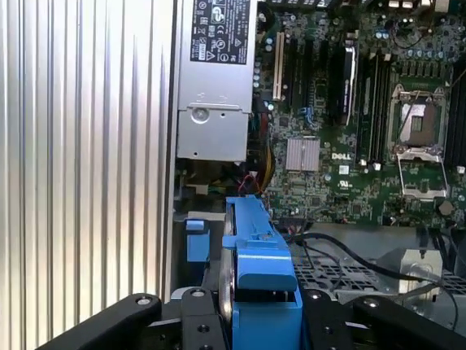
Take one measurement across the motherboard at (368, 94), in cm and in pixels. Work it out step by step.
Actual span ≈ 29.1 cm
Opposite edges: (364, 224), (371, 12)
Apparent span = sqrt((371 - 364)^2 + (224 - 12)^2) = 212 px
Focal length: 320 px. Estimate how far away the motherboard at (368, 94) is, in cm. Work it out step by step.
Depth = focal length * actual span / apparent span = 320 * 29.1 / 212 = 43.9 cm
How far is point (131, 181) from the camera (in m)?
0.479
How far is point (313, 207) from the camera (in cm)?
45.5
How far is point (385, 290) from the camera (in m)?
0.384
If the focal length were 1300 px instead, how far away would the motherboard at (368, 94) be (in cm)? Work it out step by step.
Depth = focal length * actual span / apparent span = 1300 * 29.1 / 212 = 178.4 cm
